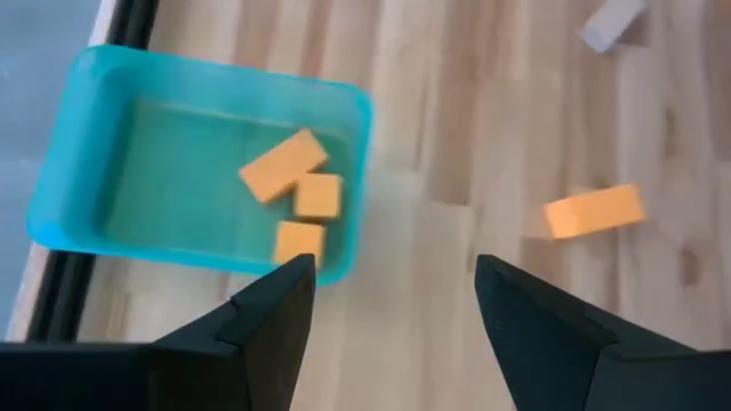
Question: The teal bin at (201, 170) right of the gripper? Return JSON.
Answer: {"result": false}

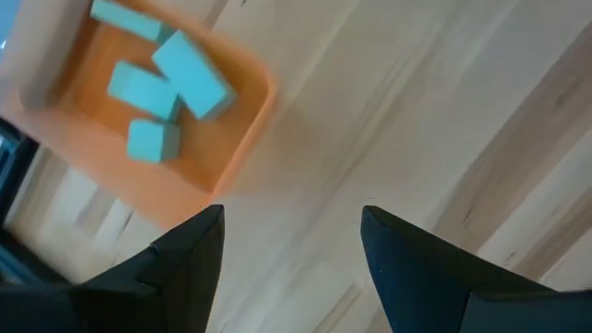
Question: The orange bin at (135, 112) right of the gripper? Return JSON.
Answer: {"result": false}

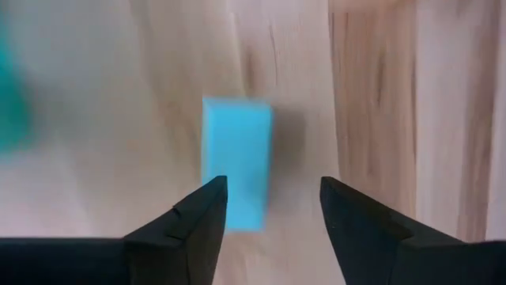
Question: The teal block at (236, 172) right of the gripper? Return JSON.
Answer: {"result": false}

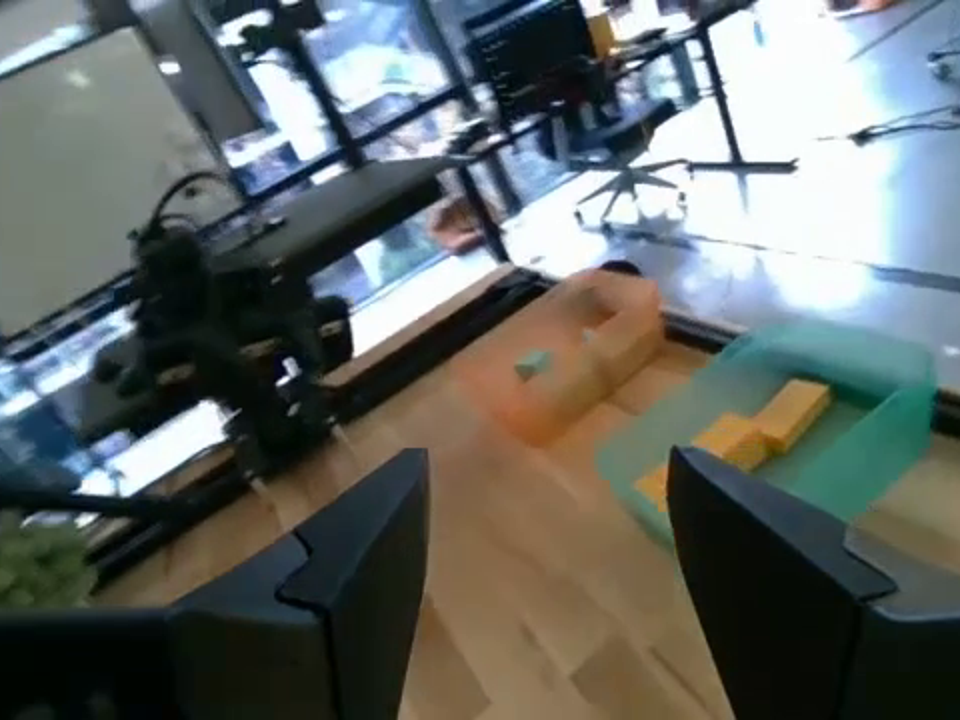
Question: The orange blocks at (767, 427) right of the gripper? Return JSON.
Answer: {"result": true}

